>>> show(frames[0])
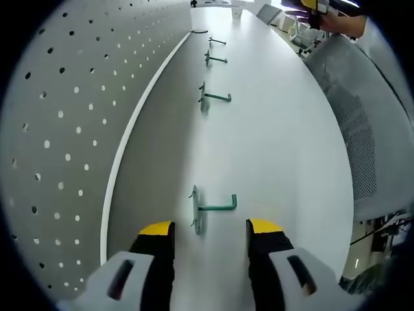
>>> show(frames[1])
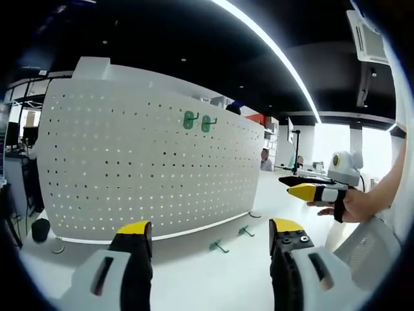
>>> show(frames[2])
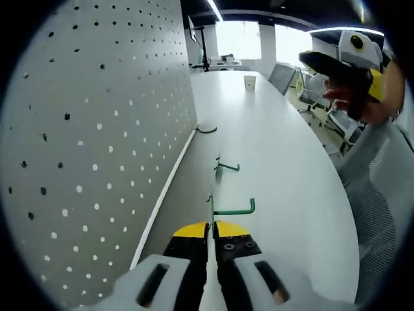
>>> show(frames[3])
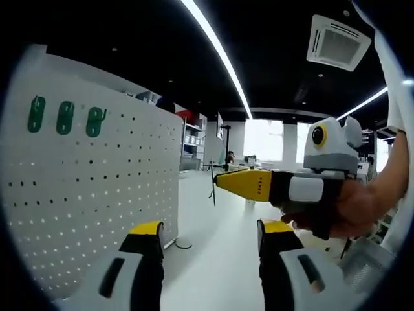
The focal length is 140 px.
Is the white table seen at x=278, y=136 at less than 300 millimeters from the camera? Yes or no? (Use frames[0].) yes
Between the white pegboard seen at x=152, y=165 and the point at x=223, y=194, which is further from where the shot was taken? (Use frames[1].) The point at x=223, y=194 is more distant.
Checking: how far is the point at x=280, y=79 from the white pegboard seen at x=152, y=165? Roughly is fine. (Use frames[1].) About 3437 millimeters.
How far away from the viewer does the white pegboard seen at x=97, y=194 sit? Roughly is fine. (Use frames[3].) Roughly 156 millimeters from the viewpoint.
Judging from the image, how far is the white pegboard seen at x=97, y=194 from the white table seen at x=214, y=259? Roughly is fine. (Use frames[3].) Best guess: 320 millimeters.
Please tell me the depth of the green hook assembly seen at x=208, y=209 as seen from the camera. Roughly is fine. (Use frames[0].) The camera is 126 millimeters from the green hook assembly seen at x=208, y=209.
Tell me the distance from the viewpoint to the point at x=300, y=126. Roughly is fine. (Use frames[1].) Somewhere near 4556 millimeters.
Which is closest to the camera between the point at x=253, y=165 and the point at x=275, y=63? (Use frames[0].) The point at x=253, y=165 is the nearer one.
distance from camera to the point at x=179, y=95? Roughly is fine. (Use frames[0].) Depth: 183 millimeters.
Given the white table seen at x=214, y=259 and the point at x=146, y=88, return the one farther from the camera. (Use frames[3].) The point at x=146, y=88.
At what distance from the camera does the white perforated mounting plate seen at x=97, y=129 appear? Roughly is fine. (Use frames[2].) Its depth is about 90 millimeters.
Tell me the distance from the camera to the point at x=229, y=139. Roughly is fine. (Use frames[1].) Looks like 409 millimeters.
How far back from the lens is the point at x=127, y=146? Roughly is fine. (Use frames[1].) About 241 millimeters.
